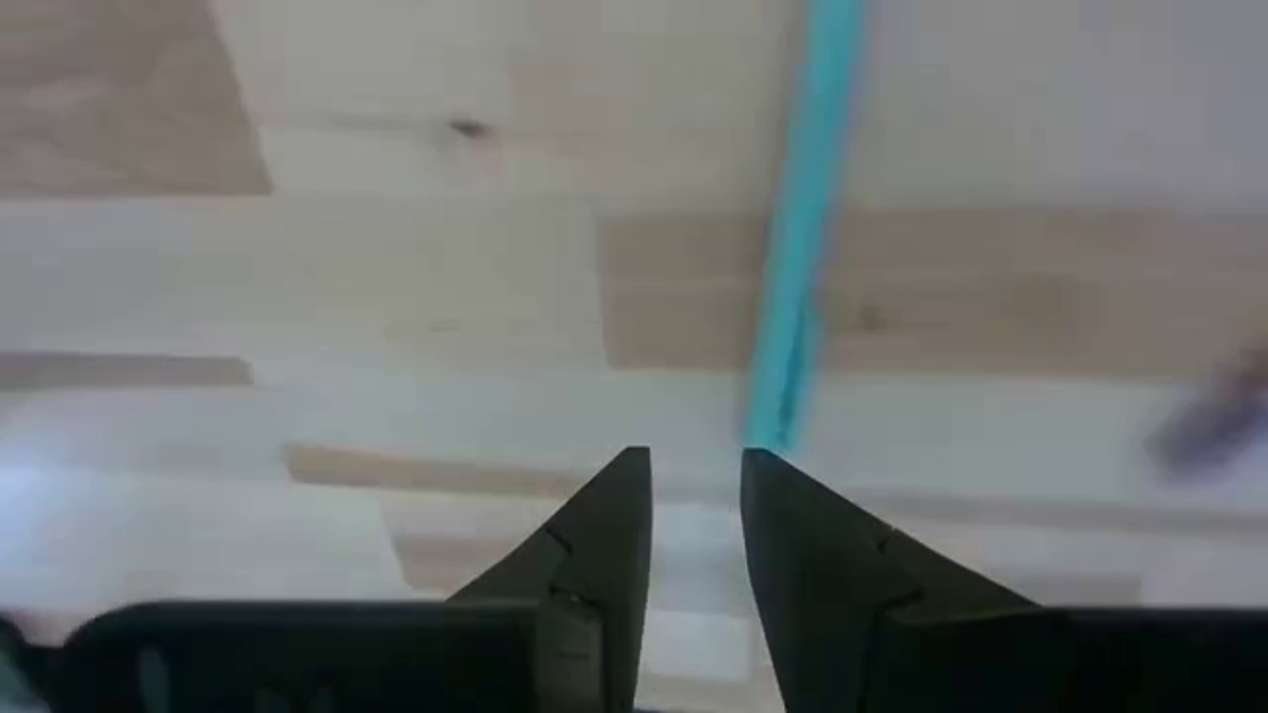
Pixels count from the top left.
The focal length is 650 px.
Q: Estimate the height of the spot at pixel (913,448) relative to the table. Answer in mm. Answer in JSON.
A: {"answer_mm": 0}
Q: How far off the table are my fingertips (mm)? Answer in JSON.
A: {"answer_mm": 48}
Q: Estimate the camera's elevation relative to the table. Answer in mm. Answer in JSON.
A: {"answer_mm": 132}
